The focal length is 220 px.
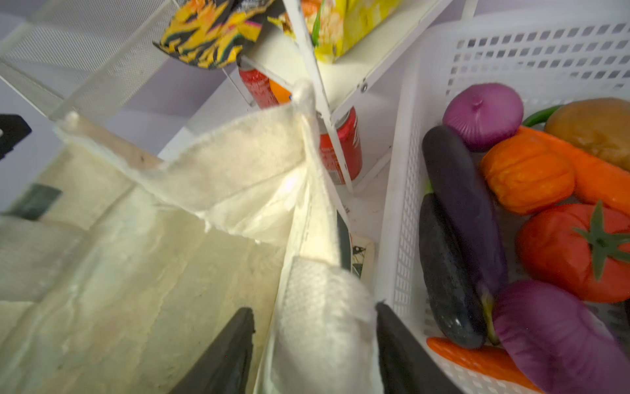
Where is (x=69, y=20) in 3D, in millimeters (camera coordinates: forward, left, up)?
(320, 352, 232)

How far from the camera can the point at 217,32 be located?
0.253 metres

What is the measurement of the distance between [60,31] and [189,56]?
0.239 meters

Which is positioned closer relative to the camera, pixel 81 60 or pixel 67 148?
pixel 67 148

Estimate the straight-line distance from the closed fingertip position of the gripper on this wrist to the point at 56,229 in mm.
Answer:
119

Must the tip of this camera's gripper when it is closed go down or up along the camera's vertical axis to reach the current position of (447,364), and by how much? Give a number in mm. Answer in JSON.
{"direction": "down", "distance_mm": 98}

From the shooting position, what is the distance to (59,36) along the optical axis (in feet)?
1.047

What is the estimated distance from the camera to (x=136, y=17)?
1.187 feet

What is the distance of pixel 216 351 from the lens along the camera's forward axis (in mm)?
68

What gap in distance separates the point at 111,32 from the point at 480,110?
0.538 metres

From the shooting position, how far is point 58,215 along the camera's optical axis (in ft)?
0.328

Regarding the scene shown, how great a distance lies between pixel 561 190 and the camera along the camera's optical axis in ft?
0.618

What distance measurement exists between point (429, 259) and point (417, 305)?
0.044 metres

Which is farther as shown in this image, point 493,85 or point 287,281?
point 493,85

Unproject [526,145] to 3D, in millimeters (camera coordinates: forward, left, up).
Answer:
(203, -199, 39)

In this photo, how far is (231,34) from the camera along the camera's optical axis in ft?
0.679

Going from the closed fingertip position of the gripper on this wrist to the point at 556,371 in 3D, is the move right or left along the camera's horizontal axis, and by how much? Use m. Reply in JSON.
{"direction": "right", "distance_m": 0.160}

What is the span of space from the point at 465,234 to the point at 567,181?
88mm

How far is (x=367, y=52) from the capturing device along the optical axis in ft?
0.595

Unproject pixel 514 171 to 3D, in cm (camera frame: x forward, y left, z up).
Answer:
(20.0, -18.5, 1.6)

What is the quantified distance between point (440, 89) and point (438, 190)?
0.132m

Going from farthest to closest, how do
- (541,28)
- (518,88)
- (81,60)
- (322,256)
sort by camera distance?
(81,60) → (518,88) → (541,28) → (322,256)

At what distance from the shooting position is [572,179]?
18.8 cm

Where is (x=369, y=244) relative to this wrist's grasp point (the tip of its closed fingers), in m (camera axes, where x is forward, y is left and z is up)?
(0.186, -0.075, -0.014)

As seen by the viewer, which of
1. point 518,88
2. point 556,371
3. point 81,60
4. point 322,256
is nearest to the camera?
point 322,256

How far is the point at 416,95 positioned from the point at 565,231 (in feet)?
0.540
